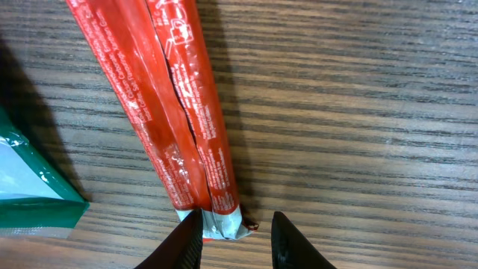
1. What's the left/right, up/down, in/out move that gets the jaws onto the long red foil stick packet at (x=188, y=152) (centimetres)?
Go 1.6 cm left, 3.2 cm up and 0.1 cm back.
